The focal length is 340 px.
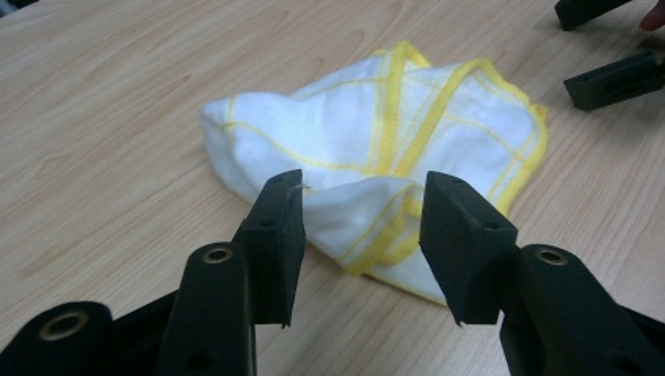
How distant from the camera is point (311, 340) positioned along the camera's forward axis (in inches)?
5.79

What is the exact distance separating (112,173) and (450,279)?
19.8cm

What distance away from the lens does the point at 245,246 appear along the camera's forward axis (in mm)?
75

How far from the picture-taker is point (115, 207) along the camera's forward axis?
18.7cm

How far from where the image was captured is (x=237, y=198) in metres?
0.19

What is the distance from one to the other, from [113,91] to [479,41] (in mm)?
263

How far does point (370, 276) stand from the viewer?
16.1 centimetres

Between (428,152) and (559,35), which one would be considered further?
(559,35)

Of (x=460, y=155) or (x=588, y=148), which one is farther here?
(x=588, y=148)

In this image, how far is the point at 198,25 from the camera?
271 millimetres

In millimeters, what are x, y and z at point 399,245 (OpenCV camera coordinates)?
(29, 25, 145)

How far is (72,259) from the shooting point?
172mm

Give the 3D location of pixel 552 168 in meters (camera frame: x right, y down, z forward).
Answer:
(0.124, -0.011, 0.188)

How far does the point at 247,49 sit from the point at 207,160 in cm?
10.2

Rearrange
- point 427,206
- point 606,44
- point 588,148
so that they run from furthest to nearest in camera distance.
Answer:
point 606,44
point 588,148
point 427,206

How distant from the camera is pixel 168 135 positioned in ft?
0.69

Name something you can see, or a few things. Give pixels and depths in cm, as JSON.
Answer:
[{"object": "cloth", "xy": [377, 148], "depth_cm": 16.5}]

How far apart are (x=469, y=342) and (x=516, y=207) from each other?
0.07 m
